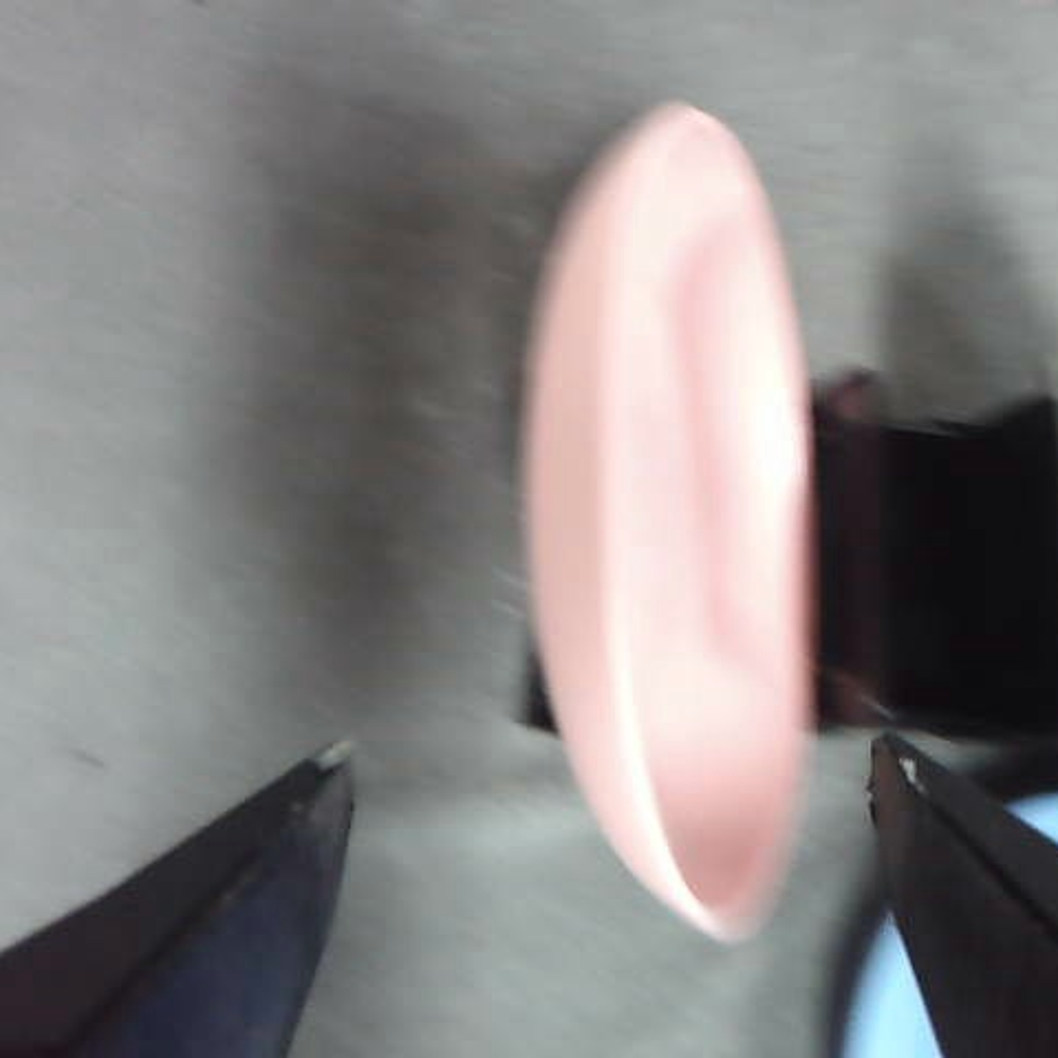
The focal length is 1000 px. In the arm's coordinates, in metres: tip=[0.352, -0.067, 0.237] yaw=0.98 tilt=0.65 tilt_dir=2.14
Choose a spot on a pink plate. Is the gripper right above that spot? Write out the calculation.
Pink plate: at (668, 457)
Where the gripper would land: (428, 770)
Error right in the image ~ 0.061 m
Error up in the image ~ 0.092 m
Image right, in the arm's axes = (cos(yaw), sin(yaw)) = (cos(0.98), sin(0.98)) = (0.557, 0.830)
Image up, in the arm's axes = (-sin(yaw), cos(yaw)) = (-0.830, 0.557)
Move = error right * image right + error up * image up = 0.061 * (0.557, 0.830) + 0.092 * (-0.830, 0.557) = (-0.042, 0.102) m
Goal = tip + move = (0.352, -0.067) + (-0.042, 0.102) = (0.310, 0.035) m
Length of the move = sqrt((-0.042)**2 + 0.102**2) = 0.110 m
Lined up (within 0.02 m)? 0.110 >= 0.02, so no
